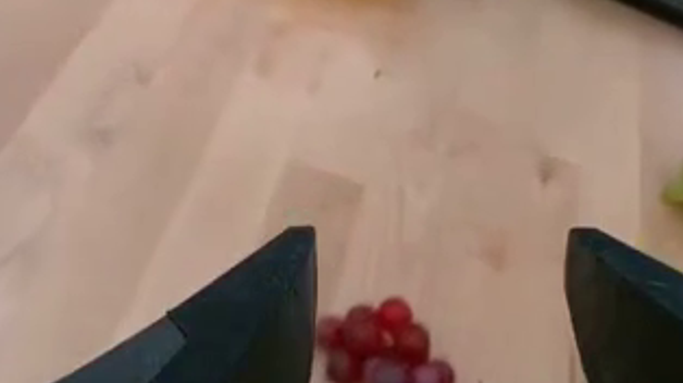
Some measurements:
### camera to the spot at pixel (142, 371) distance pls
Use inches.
2.6

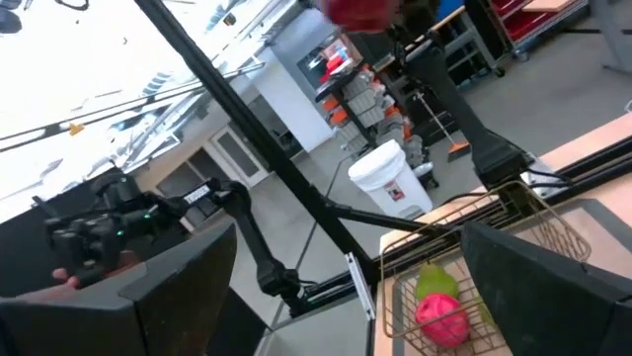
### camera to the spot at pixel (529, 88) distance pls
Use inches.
118.0

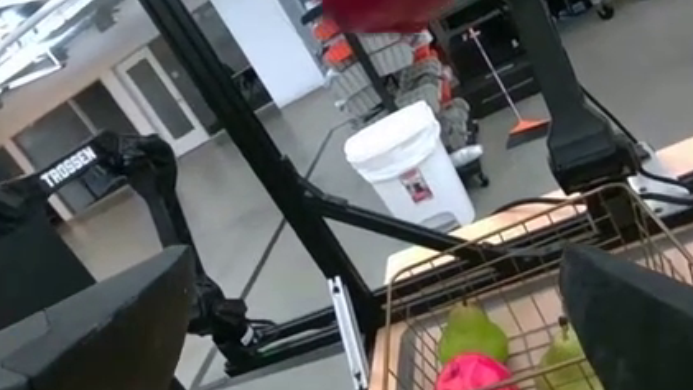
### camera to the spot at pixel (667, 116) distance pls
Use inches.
95.7

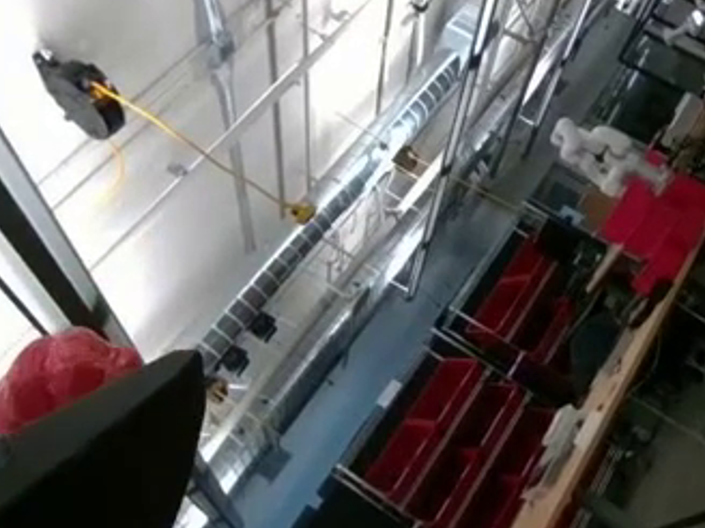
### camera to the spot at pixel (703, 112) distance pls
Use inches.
134.4

